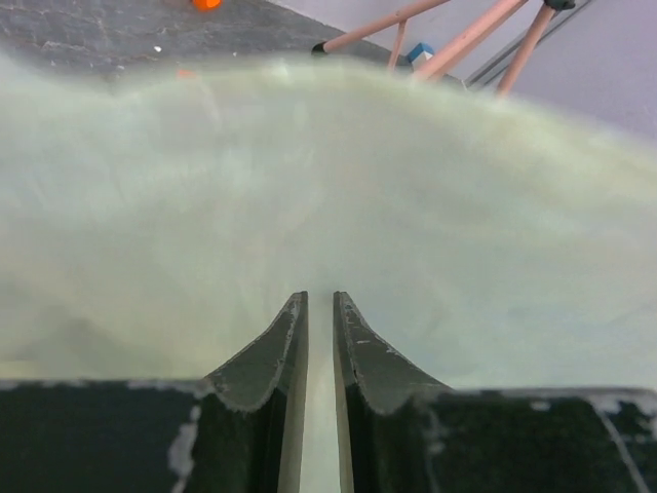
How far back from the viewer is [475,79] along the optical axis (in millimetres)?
918

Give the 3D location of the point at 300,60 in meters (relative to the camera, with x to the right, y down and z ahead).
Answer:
(-0.039, -0.256, 0.611)

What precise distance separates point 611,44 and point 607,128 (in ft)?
0.46

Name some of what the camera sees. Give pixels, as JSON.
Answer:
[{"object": "plastic bag", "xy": [315, 184]}]

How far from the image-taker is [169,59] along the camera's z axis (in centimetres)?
47.2

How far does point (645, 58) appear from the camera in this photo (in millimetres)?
701

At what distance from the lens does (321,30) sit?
0.67 meters

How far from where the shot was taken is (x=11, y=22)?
1.257 ft

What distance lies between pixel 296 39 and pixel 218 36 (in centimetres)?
13.2

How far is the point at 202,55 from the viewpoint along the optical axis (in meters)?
0.50

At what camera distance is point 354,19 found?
27.65 inches

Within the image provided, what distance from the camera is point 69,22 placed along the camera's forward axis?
41.8 centimetres

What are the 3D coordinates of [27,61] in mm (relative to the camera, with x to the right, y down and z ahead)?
(-258, -159, 376)

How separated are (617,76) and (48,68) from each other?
811mm

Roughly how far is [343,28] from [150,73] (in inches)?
14.70
